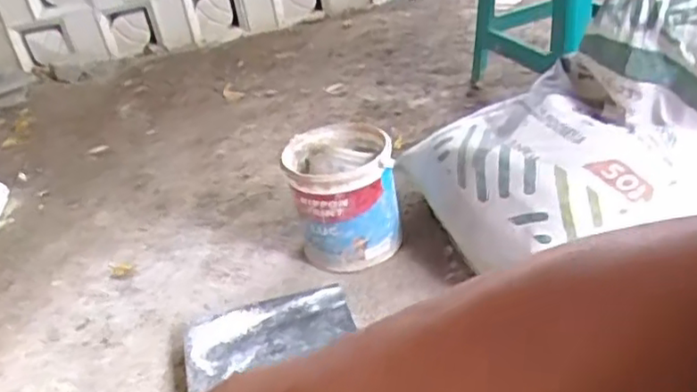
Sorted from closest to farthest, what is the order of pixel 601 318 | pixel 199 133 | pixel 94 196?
pixel 601 318 → pixel 94 196 → pixel 199 133

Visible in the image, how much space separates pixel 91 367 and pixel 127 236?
1.133ft

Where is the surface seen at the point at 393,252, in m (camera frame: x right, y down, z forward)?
(0.074, 0.093, 1.121)

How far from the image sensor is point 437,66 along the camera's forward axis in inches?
69.74

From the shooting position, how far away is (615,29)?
3.176 feet

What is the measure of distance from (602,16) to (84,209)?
1.008 m

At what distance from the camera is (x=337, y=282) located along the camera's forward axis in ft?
3.418

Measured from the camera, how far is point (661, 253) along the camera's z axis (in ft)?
0.980

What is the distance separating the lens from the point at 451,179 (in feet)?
3.409

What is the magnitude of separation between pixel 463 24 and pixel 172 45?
0.877 m

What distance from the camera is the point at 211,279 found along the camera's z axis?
1.133 metres

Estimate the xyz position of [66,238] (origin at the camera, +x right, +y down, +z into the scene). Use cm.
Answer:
(-52.9, 8.0, 127.1)

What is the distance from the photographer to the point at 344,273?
1082 mm

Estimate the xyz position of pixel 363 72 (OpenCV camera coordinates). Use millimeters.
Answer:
(37, -301, 1658)

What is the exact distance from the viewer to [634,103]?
39.29 inches

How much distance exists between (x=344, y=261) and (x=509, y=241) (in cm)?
26.9

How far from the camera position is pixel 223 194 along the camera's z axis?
130.6 cm

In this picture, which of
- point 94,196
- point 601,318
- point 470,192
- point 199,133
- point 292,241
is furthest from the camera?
point 199,133

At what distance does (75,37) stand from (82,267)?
1.064 m

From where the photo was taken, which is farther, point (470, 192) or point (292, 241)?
point (292, 241)

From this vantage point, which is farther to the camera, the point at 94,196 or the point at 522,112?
the point at 94,196

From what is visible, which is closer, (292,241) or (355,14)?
(292,241)

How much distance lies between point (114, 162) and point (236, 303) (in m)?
0.605
